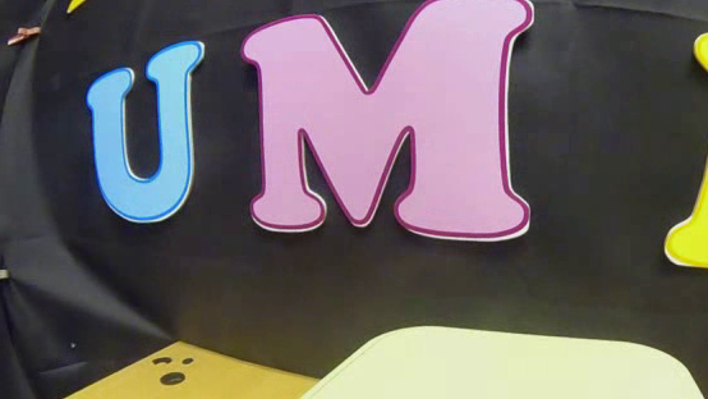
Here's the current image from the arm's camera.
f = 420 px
Which is farther away in this picture, the surface at (501,252) or the surface at (378,328)?
The surface at (378,328).
What is the depth value of the surface at (501,39)? Roughly is fine.
About 15in.
Is the surface at (136,303) more remote from the camera than the surface at (267,67)?
Yes.
